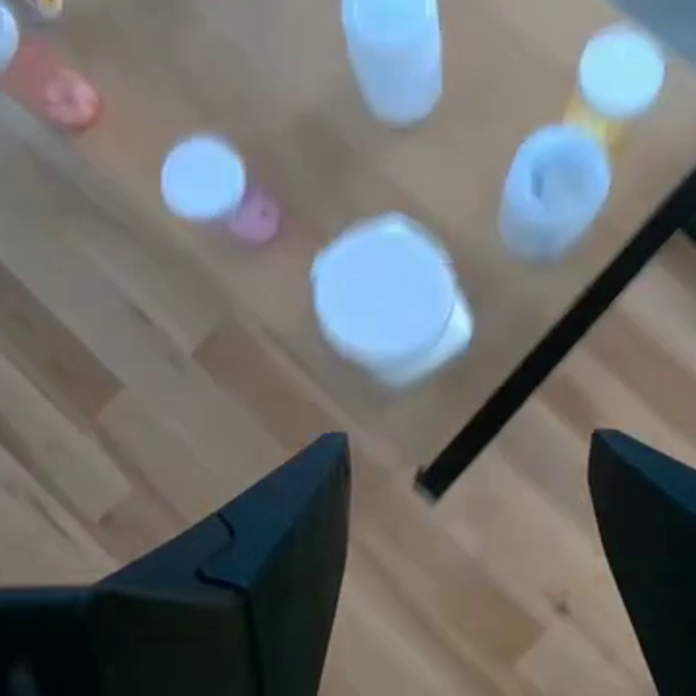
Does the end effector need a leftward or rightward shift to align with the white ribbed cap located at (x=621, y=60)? From what I can see, right.
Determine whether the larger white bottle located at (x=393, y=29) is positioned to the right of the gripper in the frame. No
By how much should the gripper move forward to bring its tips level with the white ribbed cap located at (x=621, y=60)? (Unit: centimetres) The white ribbed cap located at (x=621, y=60): 12.1 cm.
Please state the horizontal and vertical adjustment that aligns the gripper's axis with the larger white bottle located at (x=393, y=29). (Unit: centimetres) It's 2.0 cm left and 8.2 cm up in the gripper's frame.
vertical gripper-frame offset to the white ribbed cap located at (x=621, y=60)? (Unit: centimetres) Shift 7.2 cm up to line up.
